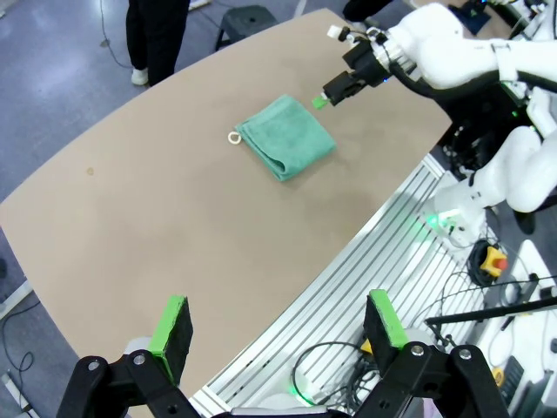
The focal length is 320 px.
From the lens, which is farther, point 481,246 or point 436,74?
point 481,246

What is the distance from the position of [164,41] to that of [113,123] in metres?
0.767

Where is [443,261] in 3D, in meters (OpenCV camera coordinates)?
(0.524, 0.149, 0.903)

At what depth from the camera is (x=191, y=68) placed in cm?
74.8

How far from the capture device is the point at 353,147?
77.6 centimetres

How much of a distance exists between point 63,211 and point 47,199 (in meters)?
0.056

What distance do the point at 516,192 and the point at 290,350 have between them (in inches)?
26.90

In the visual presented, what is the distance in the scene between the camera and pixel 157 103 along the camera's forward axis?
0.695 metres

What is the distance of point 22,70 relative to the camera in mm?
1534

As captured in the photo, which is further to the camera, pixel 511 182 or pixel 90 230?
pixel 511 182

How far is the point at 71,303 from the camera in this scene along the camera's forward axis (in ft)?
1.700

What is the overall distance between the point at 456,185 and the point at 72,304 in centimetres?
104.8

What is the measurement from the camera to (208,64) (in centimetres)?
76.2

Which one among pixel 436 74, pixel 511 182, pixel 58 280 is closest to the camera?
pixel 436 74

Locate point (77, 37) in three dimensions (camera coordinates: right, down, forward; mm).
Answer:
(-1464, -1287, 1707)

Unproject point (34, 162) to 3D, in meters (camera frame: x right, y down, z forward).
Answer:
(-1.386, -0.297, 1.401)

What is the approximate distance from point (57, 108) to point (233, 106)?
1.523 metres

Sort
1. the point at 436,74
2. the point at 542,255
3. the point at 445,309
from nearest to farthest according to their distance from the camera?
1. the point at 436,74
2. the point at 445,309
3. the point at 542,255

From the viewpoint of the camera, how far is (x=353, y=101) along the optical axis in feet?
2.718

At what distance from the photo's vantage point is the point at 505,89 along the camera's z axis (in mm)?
1363

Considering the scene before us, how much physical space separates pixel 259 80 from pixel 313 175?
29.7 centimetres

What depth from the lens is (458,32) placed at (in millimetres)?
446
